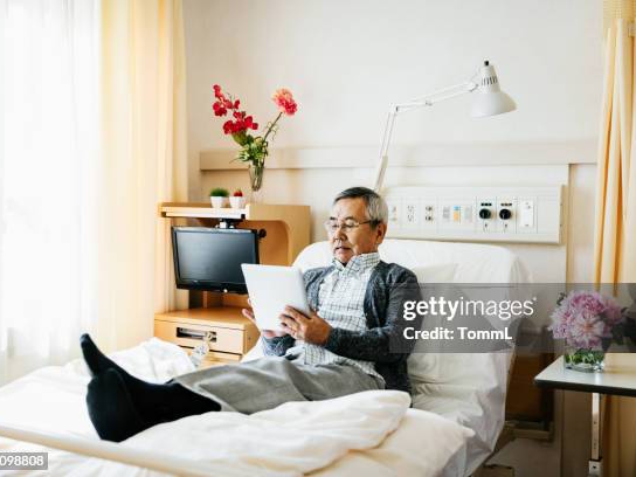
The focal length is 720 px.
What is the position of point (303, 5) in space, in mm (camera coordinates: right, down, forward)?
(-65, -1043, 3243)

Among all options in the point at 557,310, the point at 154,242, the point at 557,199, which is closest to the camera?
the point at 557,310

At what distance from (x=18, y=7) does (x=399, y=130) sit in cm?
152

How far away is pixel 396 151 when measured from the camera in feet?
9.83

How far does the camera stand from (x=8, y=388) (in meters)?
1.97

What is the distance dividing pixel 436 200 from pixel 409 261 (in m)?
0.37

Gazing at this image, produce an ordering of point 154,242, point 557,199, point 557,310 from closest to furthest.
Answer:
point 557,310, point 557,199, point 154,242

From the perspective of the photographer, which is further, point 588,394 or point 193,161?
point 193,161

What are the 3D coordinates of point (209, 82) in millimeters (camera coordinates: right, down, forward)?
(-520, -751, 3492)

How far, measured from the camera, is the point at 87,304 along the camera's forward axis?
2880 mm

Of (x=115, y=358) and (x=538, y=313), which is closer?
(x=115, y=358)

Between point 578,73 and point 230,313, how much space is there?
171 cm

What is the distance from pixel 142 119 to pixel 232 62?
0.59 meters

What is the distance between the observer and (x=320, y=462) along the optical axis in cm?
138

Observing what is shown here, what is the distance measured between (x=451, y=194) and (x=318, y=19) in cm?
102

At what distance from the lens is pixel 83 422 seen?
67.5 inches

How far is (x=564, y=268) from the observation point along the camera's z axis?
270 centimetres

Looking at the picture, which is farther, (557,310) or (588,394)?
(588,394)

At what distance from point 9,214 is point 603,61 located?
222 centimetres

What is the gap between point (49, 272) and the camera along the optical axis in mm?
2733

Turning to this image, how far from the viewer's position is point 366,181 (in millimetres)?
3051

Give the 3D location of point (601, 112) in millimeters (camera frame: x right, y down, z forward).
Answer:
(967, -429, 2463)

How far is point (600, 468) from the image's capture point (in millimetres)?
2051
